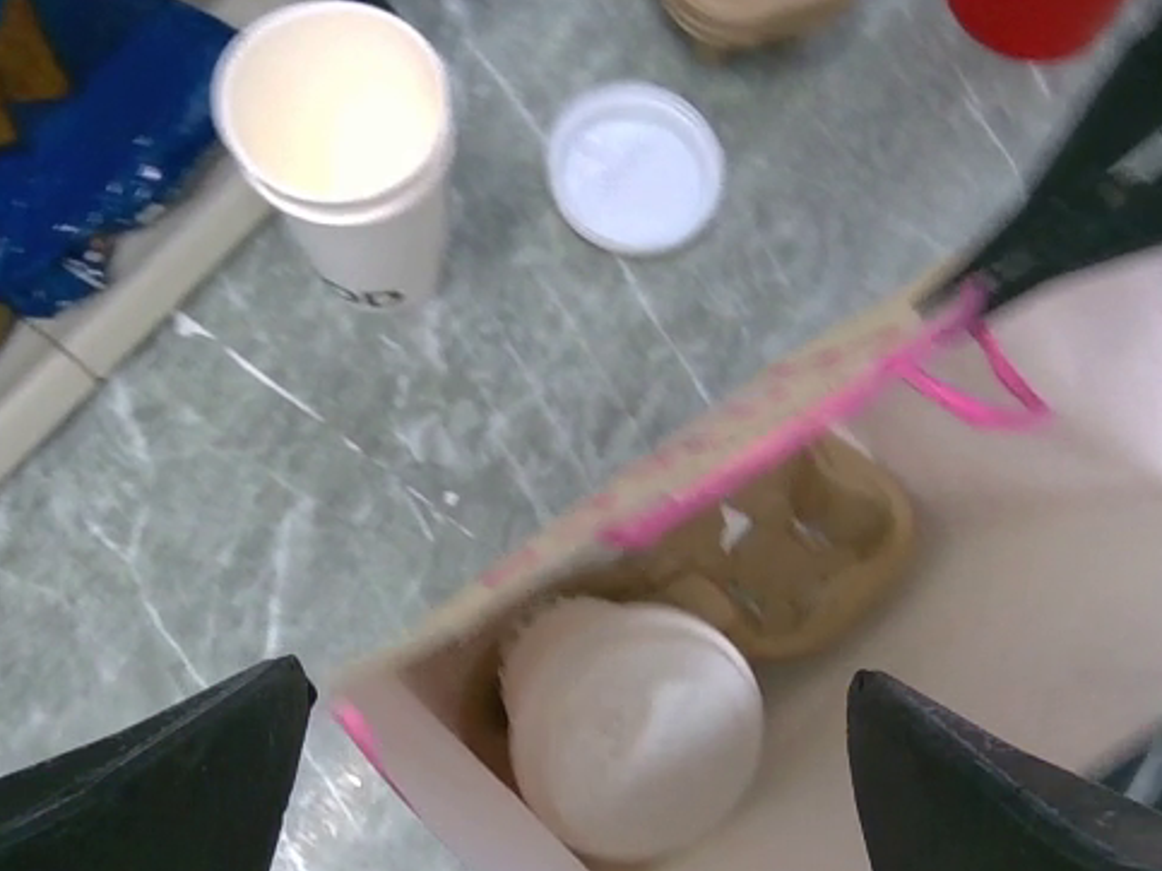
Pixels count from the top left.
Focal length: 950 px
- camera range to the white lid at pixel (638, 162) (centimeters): 50
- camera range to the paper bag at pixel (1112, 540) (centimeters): 29
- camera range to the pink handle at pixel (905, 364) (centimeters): 20
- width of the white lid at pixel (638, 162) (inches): 4
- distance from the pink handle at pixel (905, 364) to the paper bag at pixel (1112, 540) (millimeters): 137
